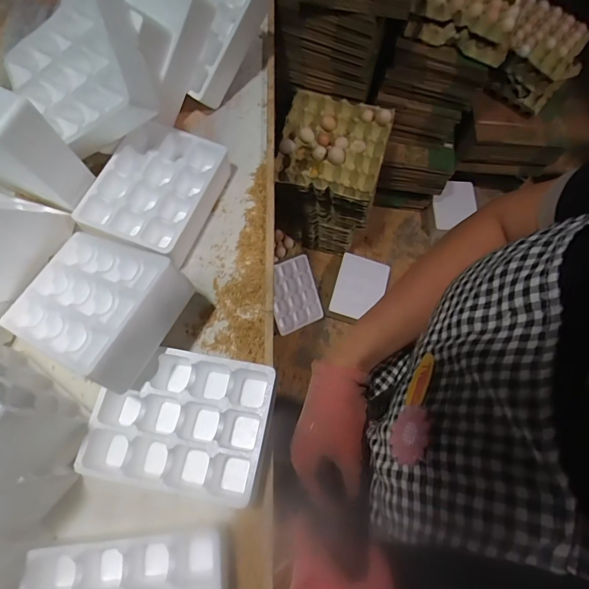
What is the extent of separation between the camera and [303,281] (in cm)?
139.8

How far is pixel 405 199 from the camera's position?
5.204 ft

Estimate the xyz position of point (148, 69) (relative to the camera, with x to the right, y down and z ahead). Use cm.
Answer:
(-23.9, -36.7, 64.6)

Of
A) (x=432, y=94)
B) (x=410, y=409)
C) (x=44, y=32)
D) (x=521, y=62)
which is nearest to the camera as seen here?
(x=410, y=409)

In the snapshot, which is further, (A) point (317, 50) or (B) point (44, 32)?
(A) point (317, 50)

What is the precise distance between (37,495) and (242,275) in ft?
1.388

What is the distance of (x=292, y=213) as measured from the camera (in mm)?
1314

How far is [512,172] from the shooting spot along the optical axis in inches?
61.29

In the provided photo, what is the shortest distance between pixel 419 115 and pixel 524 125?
1.481 ft

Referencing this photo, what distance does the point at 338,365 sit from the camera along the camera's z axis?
35.8 cm

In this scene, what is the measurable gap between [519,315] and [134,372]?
468 millimetres

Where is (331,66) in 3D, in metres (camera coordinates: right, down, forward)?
(0.101, -0.625, 1.086)

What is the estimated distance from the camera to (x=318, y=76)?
1.117 meters

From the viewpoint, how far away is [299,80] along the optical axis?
113.4 centimetres

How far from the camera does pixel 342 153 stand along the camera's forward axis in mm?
1090

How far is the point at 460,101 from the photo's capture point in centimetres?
124.5

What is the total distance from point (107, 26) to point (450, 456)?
0.704m

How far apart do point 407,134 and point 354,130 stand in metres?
0.328

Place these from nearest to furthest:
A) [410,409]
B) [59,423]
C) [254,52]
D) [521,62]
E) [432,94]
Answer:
[410,409]
[59,423]
[254,52]
[432,94]
[521,62]

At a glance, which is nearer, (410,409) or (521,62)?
(410,409)

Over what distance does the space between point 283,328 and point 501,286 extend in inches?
44.94

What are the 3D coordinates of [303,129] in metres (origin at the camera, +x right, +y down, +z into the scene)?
(0.026, -0.458, 1.098)

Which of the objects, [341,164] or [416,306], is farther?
[341,164]
